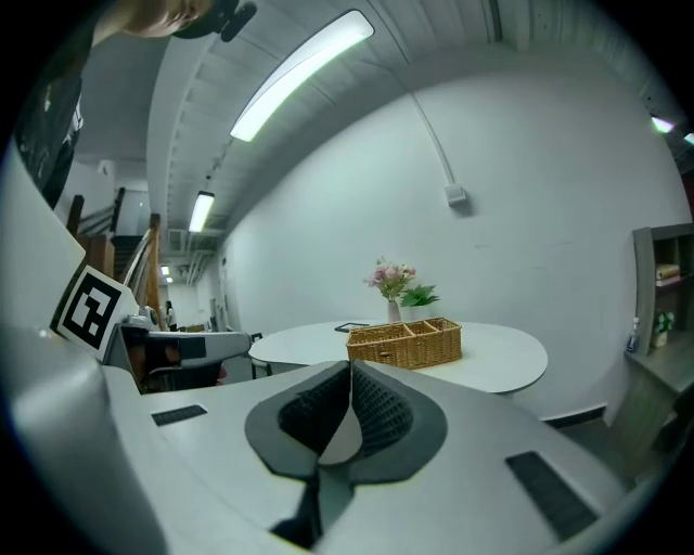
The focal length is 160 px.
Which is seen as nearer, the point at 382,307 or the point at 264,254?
the point at 382,307

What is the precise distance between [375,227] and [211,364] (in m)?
1.010

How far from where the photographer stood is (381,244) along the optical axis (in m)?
0.980

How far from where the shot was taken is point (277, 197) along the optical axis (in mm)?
1639

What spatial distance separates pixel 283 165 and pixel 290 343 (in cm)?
188.2

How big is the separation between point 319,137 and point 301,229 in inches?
37.25

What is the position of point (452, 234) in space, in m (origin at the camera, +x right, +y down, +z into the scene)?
(0.541, -0.222, 0.753)

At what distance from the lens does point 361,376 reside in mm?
94

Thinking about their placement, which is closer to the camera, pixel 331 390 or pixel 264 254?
pixel 331 390

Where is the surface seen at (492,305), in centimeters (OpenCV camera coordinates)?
(70.9, 13.6, 64.7)

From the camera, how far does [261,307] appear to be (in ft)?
6.056

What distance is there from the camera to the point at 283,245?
61.04 inches

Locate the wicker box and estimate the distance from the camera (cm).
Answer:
[405, 340], 40.7 cm

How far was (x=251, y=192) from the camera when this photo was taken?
208.2cm

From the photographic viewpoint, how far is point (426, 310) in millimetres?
708

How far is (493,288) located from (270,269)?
1.887 m

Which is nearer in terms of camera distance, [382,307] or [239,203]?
[382,307]

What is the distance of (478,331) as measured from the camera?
0.525 metres
